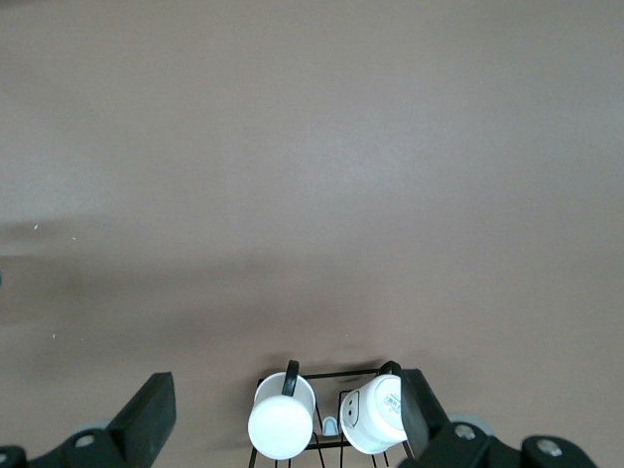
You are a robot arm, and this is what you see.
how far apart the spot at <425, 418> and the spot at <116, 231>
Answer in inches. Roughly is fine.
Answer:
25 in
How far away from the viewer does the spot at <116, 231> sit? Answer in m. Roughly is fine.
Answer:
0.63 m
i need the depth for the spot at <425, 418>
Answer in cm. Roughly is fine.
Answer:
11 cm
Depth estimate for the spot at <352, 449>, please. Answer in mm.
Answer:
655 mm
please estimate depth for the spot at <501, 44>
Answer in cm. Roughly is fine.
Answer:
60 cm
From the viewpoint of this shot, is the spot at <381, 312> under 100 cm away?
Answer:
Yes
